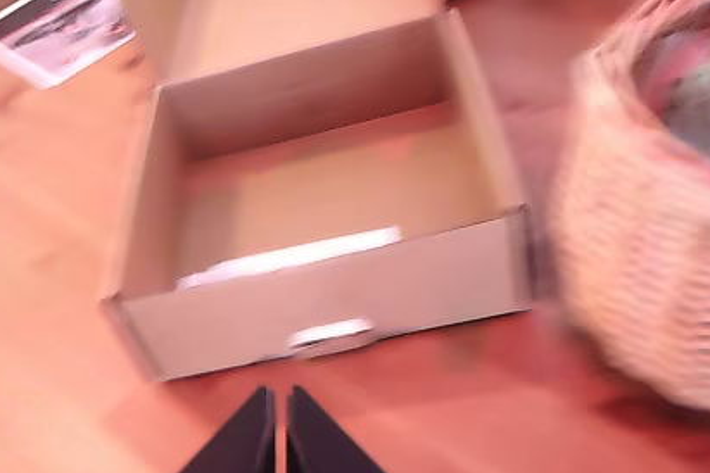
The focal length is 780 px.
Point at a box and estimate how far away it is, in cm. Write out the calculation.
Position in the image: (327, 204)
Opposite edges: (136, 152), (480, 76)
Size in pixels = sqrt((480 - 136)^2 + (152 - 76)^2) = 352 px
True size ≈ 20.1 cm
Distance from the camera = focal length * true size / size in pixels = 780 * 20.1 / 352 = 44.5 cm
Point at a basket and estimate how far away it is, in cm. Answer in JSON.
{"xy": [683, 251], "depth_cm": 26.4}
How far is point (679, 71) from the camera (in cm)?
35.0
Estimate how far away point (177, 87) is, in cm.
51.4
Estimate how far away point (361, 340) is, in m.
0.392
